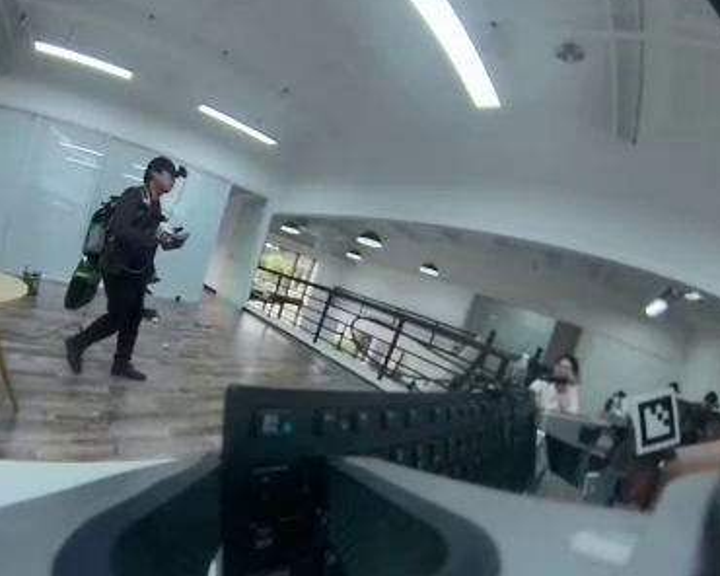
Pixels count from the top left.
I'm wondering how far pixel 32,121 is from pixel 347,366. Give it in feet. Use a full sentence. The distance of pixel 347,366 from pixel 32,121 is about 17.0 feet.
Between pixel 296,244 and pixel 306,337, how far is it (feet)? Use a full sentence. The 3D distance between pixel 306,337 and pixel 296,244 comes to 6.7 feet.
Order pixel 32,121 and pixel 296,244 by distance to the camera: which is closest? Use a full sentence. Of pixel 32,121 and pixel 296,244, nearest the camera position is pixel 32,121.
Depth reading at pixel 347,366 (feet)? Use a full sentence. Pixel 347,366 sits 12.2 feet from the camera.
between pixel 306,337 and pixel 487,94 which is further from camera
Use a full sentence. Of pixel 306,337 and pixel 487,94, the one sitting further away is pixel 306,337.
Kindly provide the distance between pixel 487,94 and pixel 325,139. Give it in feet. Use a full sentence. Measured point to point, pixel 487,94 and pixel 325,139 are 10.6 feet apart.
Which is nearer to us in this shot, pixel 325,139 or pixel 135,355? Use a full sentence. Measured from the camera, the closer of pixel 325,139 and pixel 135,355 is pixel 135,355.
